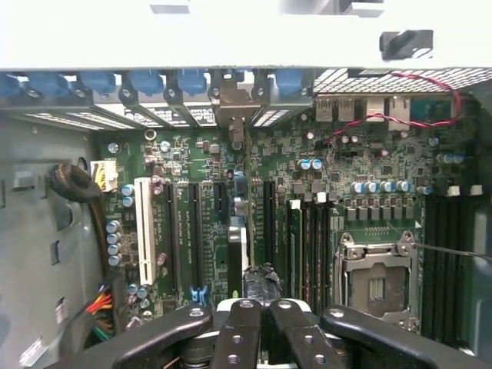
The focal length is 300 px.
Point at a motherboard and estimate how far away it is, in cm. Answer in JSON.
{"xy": [324, 207], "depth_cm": 25.4}
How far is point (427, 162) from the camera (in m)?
0.261
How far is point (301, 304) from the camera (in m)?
0.121
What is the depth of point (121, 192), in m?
0.247
